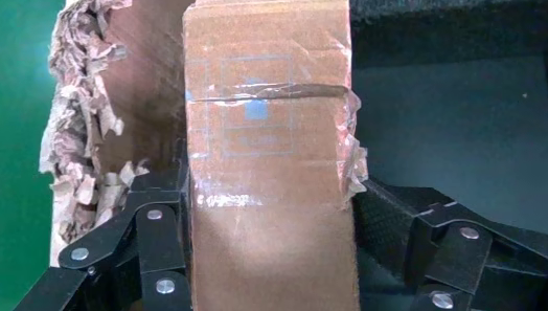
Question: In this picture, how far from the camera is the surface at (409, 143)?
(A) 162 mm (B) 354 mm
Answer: B

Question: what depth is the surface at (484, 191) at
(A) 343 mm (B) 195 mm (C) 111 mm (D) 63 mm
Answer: A

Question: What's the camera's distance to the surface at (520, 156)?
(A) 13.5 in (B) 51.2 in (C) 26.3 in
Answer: A

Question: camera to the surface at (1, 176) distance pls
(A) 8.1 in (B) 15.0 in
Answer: B

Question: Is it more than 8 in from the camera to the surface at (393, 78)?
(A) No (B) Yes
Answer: B

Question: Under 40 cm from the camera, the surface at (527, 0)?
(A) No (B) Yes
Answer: B

